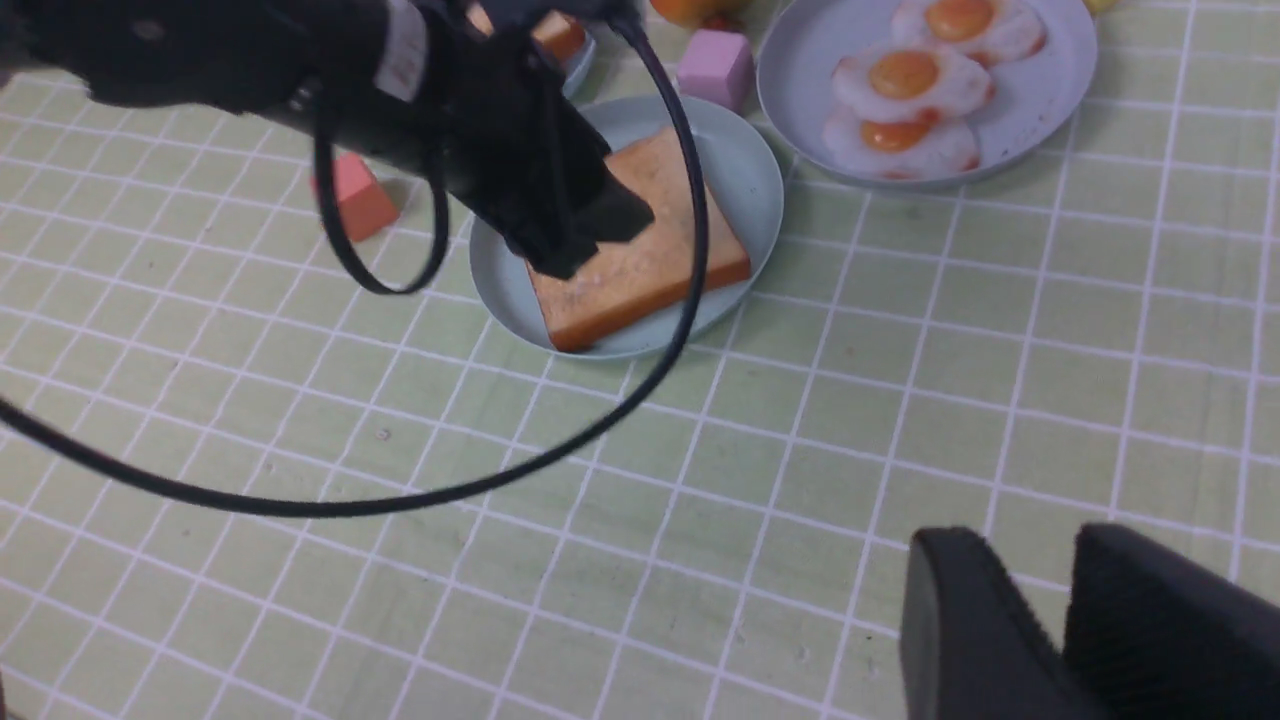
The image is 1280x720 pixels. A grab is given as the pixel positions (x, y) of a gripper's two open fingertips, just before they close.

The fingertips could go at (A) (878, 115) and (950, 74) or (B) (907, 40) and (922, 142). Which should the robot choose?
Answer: B

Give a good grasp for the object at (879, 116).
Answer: [[851, 135], [977, 54]]

